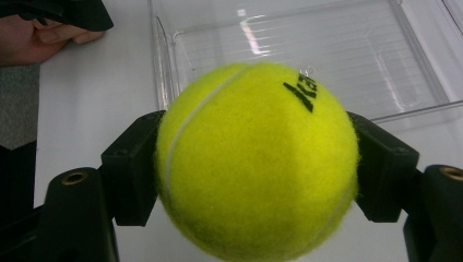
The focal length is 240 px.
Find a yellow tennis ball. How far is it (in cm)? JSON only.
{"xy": [258, 153], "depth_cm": 6.4}
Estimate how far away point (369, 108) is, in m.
0.225
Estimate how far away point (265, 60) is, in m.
0.243
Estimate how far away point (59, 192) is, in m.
0.063
